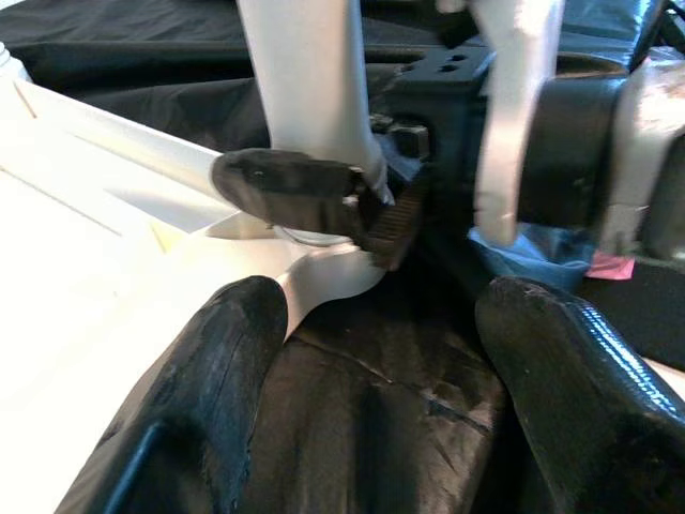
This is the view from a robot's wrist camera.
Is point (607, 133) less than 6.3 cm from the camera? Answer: Nope.
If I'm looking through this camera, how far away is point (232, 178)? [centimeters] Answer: 14.8 cm.
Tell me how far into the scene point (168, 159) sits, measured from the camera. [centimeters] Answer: 21.5 cm.
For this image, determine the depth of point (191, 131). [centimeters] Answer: 25.1 cm.
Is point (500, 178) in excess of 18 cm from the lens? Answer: Nope.
